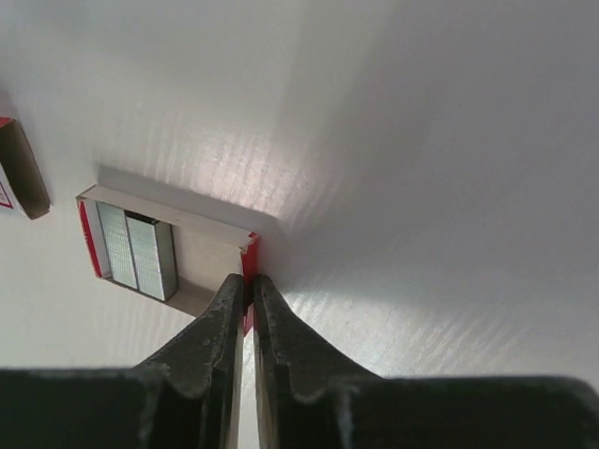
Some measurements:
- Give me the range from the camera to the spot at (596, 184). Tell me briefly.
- Estimated at 97 mm.
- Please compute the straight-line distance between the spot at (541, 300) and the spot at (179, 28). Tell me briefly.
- Just about 112 mm.
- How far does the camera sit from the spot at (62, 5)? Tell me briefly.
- Somewhere near 126 mm.
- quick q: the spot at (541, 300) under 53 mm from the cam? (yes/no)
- No
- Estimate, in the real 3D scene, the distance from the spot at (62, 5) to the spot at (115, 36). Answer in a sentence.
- That's roughly 20 mm.
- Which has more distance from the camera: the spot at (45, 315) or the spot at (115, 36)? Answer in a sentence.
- The spot at (45, 315) lies farther out.
